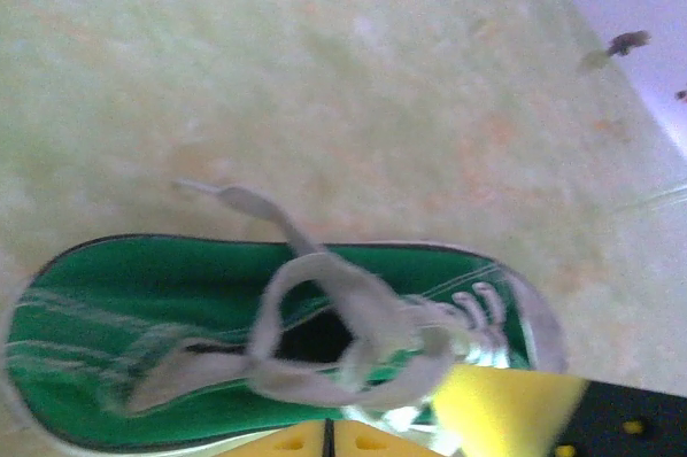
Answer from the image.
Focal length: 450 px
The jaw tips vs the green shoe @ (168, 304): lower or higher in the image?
Lower
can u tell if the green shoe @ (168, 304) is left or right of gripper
Left
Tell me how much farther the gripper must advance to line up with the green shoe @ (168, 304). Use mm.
Approximately 34 millimetres
